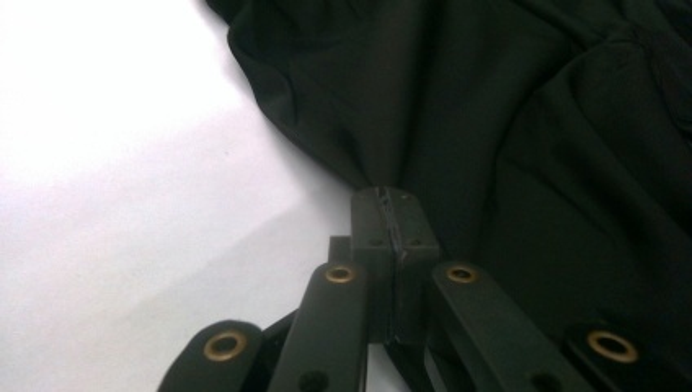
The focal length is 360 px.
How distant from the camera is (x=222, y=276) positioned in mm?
112

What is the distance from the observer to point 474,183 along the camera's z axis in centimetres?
12.9

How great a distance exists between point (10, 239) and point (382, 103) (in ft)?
0.436

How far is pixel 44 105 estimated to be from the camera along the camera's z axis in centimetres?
13.3

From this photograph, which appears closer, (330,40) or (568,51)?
(330,40)

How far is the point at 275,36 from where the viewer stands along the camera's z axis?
0.566 feet

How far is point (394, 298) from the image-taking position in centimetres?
7.9

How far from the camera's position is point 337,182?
12.6cm

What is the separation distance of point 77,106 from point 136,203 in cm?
5.2

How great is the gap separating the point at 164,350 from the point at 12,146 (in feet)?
0.302

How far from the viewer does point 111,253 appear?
10.9 cm

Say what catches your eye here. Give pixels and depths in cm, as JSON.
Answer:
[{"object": "black fabric", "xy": [523, 123], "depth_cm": 16.7}]

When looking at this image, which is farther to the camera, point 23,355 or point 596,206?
point 596,206

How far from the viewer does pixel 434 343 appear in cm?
7.3

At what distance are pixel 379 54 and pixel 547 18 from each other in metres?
0.123

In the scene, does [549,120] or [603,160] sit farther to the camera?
[549,120]

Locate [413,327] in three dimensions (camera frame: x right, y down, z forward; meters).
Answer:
(0.015, 0.029, 0.079)

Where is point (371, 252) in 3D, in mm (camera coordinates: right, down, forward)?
(5, 12, 78)
